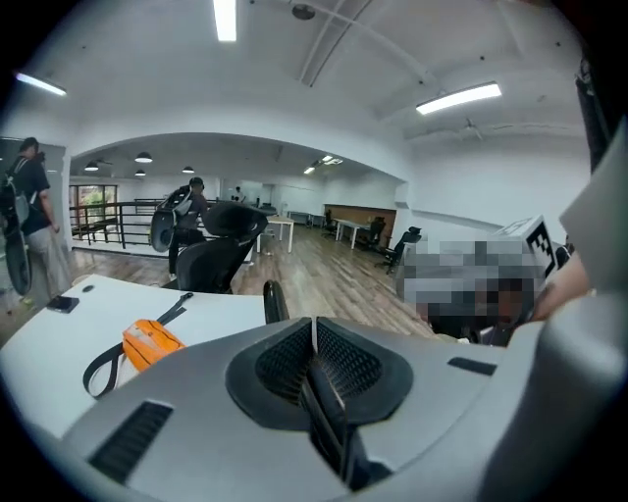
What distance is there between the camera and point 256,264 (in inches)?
96.17

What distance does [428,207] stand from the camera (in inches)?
105.40

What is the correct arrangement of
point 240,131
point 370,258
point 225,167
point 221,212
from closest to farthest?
point 221,212
point 240,131
point 370,258
point 225,167

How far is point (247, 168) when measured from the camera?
15.238ft

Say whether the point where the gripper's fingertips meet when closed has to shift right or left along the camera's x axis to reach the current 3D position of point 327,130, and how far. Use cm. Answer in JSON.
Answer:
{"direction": "right", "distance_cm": 25.3}

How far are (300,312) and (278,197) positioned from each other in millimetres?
4769

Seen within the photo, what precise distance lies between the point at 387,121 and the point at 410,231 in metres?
2.519

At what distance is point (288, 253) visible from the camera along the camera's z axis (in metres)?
3.266

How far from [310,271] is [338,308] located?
1.005 metres

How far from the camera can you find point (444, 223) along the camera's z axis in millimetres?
2377

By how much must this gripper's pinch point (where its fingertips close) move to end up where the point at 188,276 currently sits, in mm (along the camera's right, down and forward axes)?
(-397, 48, 267)

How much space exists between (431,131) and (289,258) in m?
4.048

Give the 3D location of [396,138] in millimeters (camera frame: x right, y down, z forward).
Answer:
(1937, -2448, 2672)

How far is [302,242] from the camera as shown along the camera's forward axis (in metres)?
4.347

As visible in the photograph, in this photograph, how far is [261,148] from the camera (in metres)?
4.505

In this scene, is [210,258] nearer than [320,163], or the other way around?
[210,258]

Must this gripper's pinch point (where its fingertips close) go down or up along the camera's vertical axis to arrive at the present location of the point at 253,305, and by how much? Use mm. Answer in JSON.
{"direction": "down", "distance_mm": 141}

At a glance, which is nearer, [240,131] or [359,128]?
[240,131]

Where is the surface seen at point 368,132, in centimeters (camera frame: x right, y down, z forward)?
(113.5, -228.6, 246.1)

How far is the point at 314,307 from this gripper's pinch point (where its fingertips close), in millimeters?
1607

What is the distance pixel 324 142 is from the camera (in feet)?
7.505

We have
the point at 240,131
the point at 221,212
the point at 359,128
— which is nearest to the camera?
the point at 221,212

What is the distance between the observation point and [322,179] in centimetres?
533.1

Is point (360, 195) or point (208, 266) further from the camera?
point (360, 195)

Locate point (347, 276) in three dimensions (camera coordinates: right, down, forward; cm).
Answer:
(61.8, 55.0, 251.2)

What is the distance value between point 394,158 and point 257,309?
379.4 cm

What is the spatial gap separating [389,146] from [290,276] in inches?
132.89
